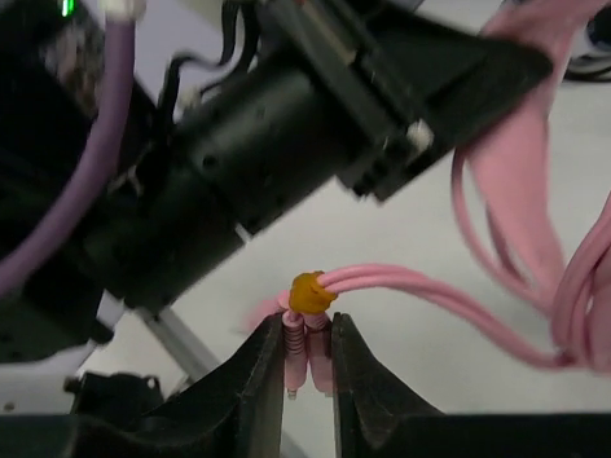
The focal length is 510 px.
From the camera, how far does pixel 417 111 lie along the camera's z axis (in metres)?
0.19

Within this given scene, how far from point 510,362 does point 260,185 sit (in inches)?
9.83

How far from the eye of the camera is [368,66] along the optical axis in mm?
192

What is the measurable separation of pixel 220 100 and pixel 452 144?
0.09 meters

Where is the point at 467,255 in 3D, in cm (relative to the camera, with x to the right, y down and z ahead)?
(13.7, 2.2, 42.6)

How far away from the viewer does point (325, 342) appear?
5.65 inches

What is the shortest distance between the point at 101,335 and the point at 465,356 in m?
0.26

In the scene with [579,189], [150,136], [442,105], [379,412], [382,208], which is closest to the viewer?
[379,412]

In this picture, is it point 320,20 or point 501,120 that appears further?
point 501,120

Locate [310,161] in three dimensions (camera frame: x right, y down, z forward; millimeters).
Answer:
(2, -26, 201)

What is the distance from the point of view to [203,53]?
2.098 ft

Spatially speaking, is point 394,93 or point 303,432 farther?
point 303,432

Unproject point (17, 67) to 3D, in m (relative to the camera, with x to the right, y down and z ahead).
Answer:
(-0.076, -0.042, 0.140)

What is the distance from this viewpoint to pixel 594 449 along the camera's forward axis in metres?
0.03

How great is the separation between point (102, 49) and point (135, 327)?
540 millimetres

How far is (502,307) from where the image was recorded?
379 millimetres

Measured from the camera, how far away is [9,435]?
33 mm

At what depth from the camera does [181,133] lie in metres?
0.19

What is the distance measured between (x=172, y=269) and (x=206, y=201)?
2.9 centimetres

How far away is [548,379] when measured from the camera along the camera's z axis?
1.078ft

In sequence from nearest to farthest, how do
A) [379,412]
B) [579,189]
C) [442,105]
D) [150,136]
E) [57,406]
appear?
1. [379,412]
2. [150,136]
3. [442,105]
4. [57,406]
5. [579,189]

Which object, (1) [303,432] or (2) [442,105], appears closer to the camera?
(2) [442,105]

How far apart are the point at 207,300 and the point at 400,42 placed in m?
0.45
